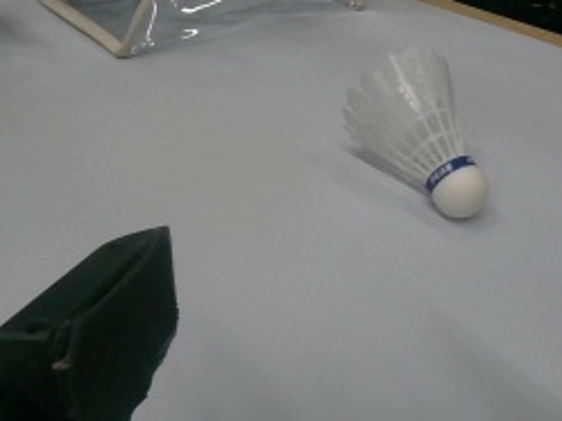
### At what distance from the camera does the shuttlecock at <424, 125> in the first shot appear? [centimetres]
The shuttlecock at <424, 125> in the first shot sits about 22.5 cm away.

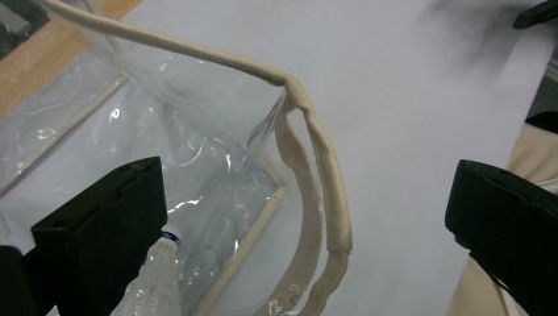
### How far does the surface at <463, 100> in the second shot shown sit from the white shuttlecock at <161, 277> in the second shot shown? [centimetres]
39.0 cm

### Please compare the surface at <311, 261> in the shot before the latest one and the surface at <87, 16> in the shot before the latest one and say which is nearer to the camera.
The surface at <311, 261> in the shot before the latest one is closer to the camera.

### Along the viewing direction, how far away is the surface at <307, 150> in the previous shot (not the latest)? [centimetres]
I'd say 27.5 cm.

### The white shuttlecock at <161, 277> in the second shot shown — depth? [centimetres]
Approximately 25.6 cm.

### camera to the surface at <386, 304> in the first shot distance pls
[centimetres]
Roughly 18.6 cm from the viewpoint.

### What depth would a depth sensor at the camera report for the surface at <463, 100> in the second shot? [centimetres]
The surface at <463, 100> in the second shot sits about 35.0 cm away.

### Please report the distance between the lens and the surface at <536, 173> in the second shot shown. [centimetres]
It's about 37.6 cm away.

